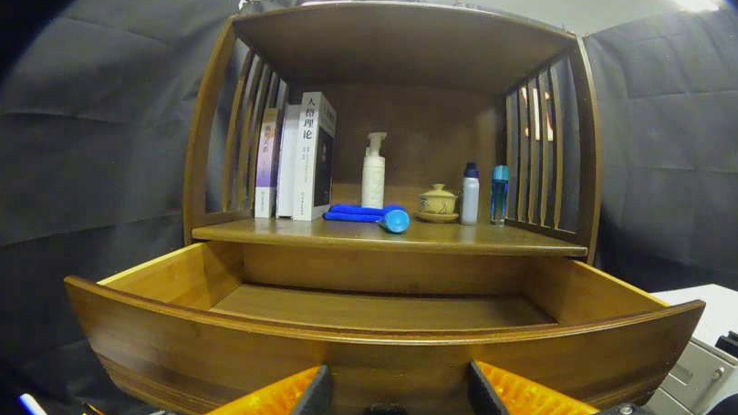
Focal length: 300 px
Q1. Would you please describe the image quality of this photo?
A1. Fairly clear, with wide-angle distortion.

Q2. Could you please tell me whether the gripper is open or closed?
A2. It is open.

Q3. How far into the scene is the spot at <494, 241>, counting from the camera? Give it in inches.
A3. 14.0

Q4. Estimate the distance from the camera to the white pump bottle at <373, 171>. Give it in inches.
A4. 22.5

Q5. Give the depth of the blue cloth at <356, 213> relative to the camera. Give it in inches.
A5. 21.0

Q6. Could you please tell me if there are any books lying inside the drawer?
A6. No, there are no books inside the drawer.

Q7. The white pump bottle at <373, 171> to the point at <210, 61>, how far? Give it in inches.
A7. 14.8

